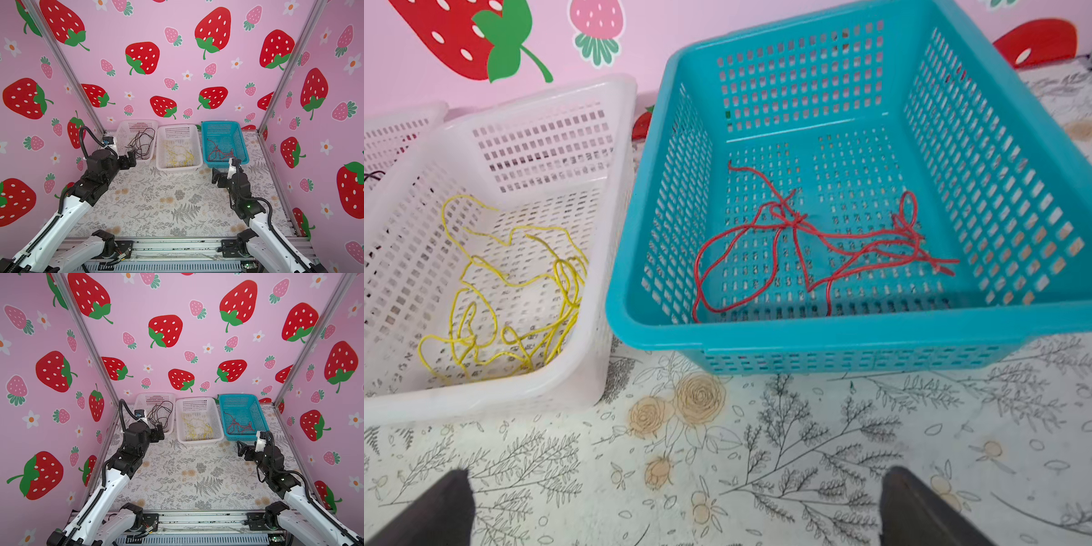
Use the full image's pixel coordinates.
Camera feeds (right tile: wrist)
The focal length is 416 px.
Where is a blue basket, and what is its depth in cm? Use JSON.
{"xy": [861, 333], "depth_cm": 19.2}
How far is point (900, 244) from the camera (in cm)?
33.8
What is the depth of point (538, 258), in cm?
44.9
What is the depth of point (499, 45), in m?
0.526
